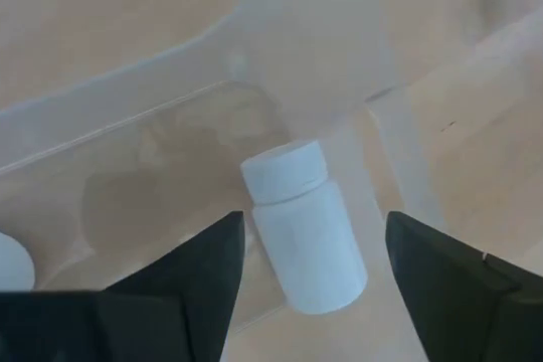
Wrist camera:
### Move the end effector until it points at the white cap at (286, 174) — how far in each direction, sideways and vertical in millimetres? A rough figure will do.
Left 10 mm; up 14 mm.

### remaining fingertip advance to the white cap at (286, 174)?
A. 31 mm
B. 19 mm
B

